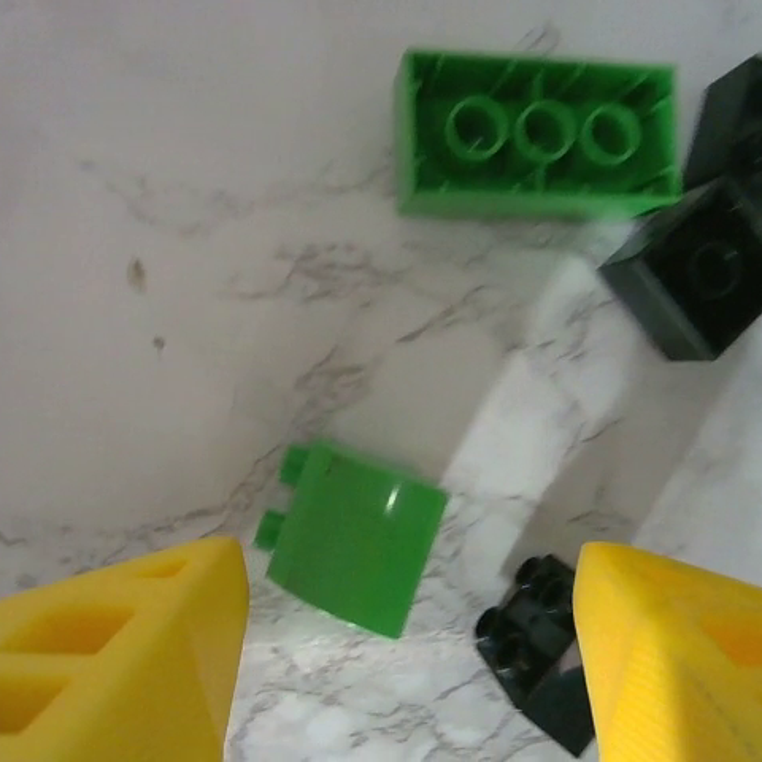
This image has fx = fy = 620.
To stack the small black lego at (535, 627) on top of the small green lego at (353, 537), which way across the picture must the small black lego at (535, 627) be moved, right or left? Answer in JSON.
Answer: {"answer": "left"}
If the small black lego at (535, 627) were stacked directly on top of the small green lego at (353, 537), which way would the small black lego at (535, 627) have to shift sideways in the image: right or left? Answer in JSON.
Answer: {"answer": "left"}
